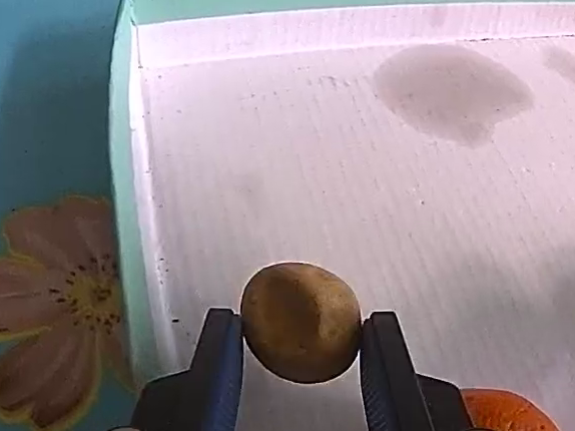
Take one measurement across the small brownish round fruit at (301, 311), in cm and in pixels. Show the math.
Real span ~ 2.4 cm
Endpoints: (301, 263), (301, 382)
Span in pixels = 382 - 263 = 119 px
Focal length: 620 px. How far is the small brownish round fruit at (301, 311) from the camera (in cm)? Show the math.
Depth = focal length * real span / span in pixels = 620 * 2.4 / 119 = 12.5 cm
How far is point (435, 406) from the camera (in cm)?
9.0
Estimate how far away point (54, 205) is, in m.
0.173
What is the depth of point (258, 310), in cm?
11.9
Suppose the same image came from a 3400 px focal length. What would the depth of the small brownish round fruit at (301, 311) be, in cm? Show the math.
Depth = focal length * real span / span in pixels = 3400 * 2.4 / 119 = 68.6 cm
